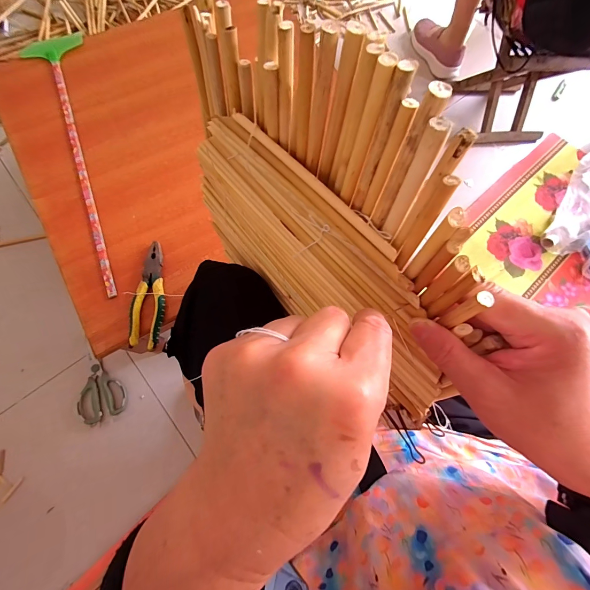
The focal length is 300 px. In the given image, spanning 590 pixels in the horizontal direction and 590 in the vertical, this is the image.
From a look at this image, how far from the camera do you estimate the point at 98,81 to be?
65.6 centimetres

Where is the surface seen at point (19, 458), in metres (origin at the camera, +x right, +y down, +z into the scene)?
(-0.634, 0.376, 0.700)

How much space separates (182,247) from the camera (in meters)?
0.569

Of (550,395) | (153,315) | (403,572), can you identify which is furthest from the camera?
(153,315)

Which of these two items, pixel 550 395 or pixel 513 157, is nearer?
pixel 550 395

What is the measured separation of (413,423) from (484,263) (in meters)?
0.712

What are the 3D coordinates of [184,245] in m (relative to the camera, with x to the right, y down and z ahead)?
(-0.208, -0.093, 0.571)

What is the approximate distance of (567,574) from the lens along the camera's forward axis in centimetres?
17.3

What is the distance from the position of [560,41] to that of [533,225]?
422 millimetres

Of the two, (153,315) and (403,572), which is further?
(153,315)

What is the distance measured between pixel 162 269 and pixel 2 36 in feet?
3.775

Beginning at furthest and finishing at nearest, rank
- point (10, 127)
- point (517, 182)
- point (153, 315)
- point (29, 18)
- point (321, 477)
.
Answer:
point (29, 18) → point (517, 182) → point (10, 127) → point (153, 315) → point (321, 477)

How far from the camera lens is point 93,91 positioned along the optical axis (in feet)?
2.129

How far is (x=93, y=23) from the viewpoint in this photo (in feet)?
3.262

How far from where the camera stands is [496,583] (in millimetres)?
181

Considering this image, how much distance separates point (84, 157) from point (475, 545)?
811mm

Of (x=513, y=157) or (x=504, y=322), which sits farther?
(x=513, y=157)

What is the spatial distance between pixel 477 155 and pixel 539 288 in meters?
0.451

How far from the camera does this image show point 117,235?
564 mm

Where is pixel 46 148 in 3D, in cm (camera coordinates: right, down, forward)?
(-49.3, -29.0, 60.4)

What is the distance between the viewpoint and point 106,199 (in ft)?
1.913

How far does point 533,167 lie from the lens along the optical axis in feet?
3.017

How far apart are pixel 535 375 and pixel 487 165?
997 mm
